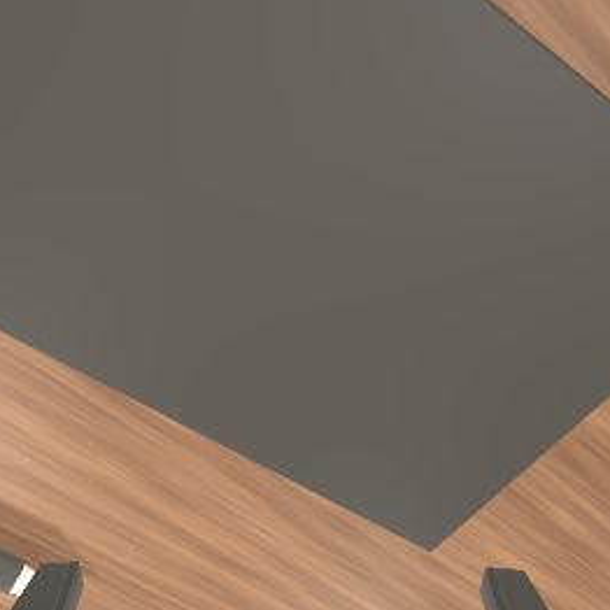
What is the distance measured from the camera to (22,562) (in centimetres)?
30.9

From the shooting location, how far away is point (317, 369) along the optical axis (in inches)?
9.28

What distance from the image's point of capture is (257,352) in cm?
23.3

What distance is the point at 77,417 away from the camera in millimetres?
276

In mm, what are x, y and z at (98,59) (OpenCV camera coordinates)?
(-57, -67, 189)

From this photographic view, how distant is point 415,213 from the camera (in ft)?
0.689

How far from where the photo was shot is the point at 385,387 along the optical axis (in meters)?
0.239

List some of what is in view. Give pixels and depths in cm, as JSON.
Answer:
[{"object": "box", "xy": [264, 145], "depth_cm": 20.0}]

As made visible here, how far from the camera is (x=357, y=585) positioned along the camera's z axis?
32.3 centimetres

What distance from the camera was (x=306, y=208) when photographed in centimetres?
20.9
